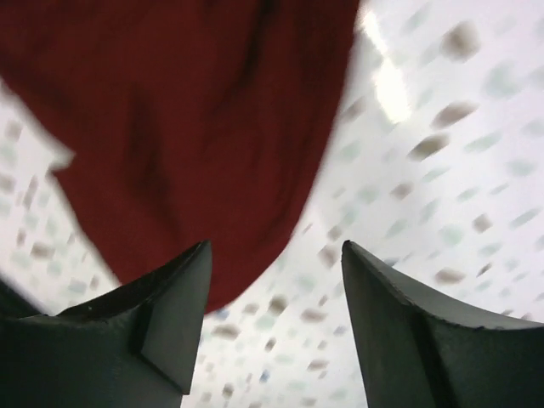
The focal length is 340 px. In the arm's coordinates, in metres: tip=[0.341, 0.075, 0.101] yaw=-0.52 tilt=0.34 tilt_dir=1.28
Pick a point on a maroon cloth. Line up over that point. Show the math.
Maroon cloth: pixel (193, 106)
Where the gripper would land: (287, 168)
Gap right in the image ≈ -0.059 m
Gap up in the image ≈ 0.039 m
Image right, in the arm's axes = (cos(yaw), sin(yaw)) = (cos(-0.52), sin(-0.52)) = (0.868, -0.497)
Image up, in the arm's axes = (-sin(yaw), cos(yaw)) = (0.497, 0.868)
Move = gap right × image right + gap up × image up = -0.059 × (0.868, -0.497) + 0.039 × (0.497, 0.868) = (-0.032, 0.063) m
Target = tip + move = (0.341, 0.075) + (-0.032, 0.063) = (0.309, 0.138) m
Distance to move = √((-0.032)² + 0.063²) = 0.071 m
Lined up before the move (within 0.02 m)? 0.071 ≥ 0.02, so no
